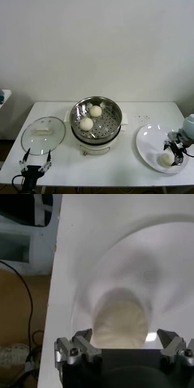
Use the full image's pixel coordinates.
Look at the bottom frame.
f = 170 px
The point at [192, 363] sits 5 in from the camera.
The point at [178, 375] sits 5 in from the camera.
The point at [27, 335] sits 43 in from the camera.
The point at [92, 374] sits 5 in from the camera.
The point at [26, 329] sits 43 in from the camera.
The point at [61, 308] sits 11 in from the camera.
